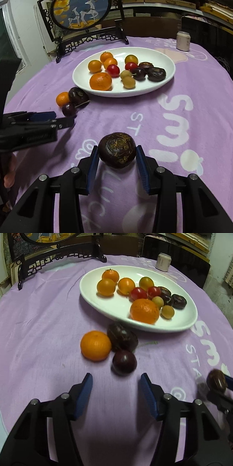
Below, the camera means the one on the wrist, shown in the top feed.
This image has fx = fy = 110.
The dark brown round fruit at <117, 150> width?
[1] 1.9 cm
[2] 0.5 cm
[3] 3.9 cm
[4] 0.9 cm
[3]
